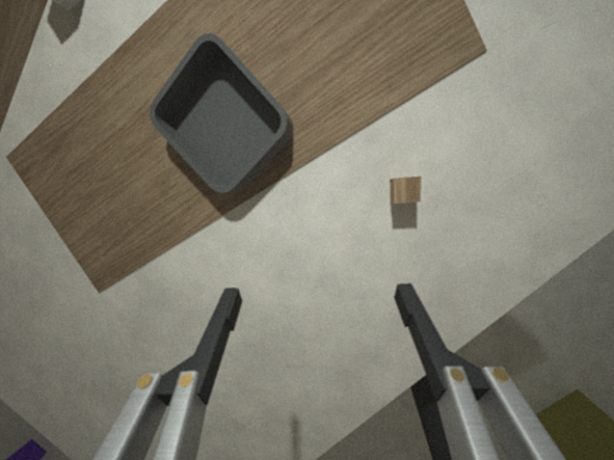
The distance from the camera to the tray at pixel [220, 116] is 0.250 m.
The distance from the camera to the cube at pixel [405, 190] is 0.211 m.
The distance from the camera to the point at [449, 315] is 0.246 m.
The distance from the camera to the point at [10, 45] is 0.451 m.
